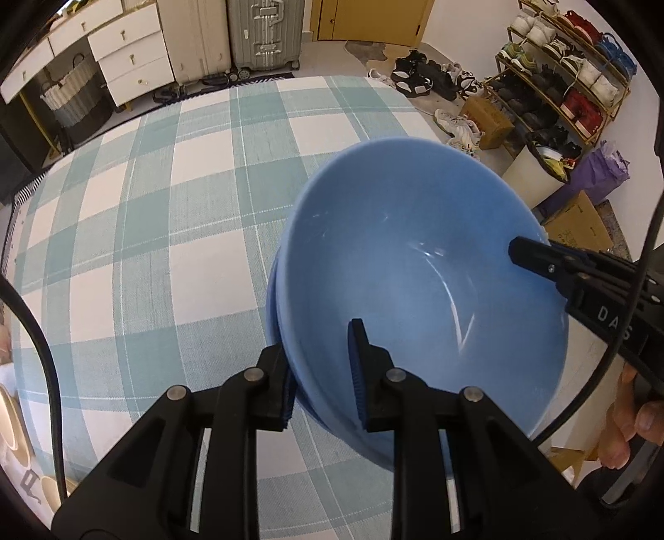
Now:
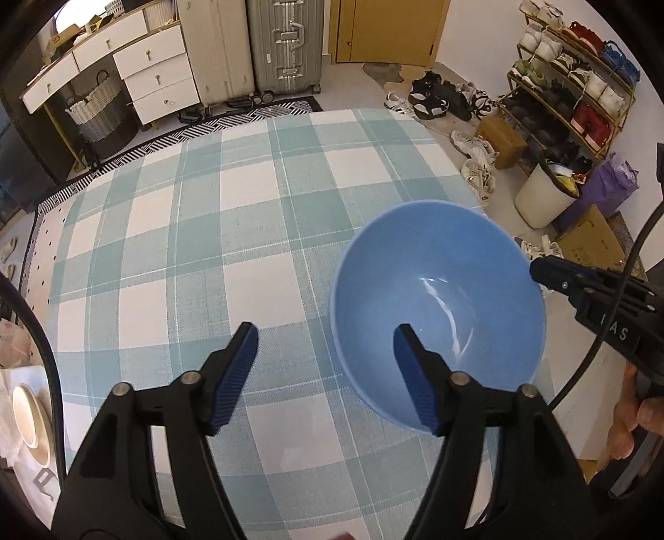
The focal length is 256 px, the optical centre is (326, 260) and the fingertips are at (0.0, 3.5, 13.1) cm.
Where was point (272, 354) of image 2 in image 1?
[219, 349]
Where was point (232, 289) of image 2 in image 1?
[177, 274]
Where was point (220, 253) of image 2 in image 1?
[166, 233]
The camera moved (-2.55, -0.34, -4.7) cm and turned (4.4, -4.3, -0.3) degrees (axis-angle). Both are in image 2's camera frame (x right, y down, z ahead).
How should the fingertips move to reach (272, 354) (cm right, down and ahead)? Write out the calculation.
Match in image 1: (219, 349)
Lens distortion: too large to triangulate
Depth by eye ~ 26.3 cm
Right of the camera ~ -6.0 cm
Down from the camera ~ 10.3 cm
From the fingertips = (right, down, depth) - fingertips = (-6.0, 10.3, 26.3) - (0.0, 3.5, 13.1) = (-6.0, 6.8, 13.2) cm
Is that point where the fingertips would close? no
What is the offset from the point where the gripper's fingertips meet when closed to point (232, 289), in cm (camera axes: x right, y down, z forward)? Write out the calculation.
Match in image 1: (177, 274)
Lens distortion: too large to triangulate
Depth by eye ~ 29.3 cm
Right of the camera ~ -11.4 cm
Down from the camera ~ 3.5 cm
From the fingertips = (right, down, depth) - fingertips = (-11.4, 3.5, 29.3) - (0.0, 3.5, 13.1) = (-11.4, 0.0, 16.2) cm
Is that point where the fingertips would close? no
